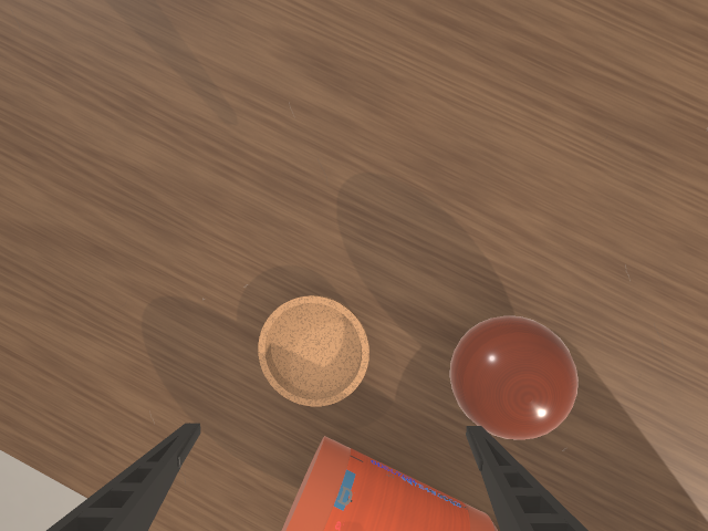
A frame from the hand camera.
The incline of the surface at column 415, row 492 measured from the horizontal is 84 degrees.
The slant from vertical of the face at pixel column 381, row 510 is 39 degrees.
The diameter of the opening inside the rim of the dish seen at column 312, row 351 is 5 centimeters.
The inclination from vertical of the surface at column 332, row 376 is 90 degrees.
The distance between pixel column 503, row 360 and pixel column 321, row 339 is 10 centimeters.
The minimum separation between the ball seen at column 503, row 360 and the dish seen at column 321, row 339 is 4 centimeters.
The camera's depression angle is 82 degrees.
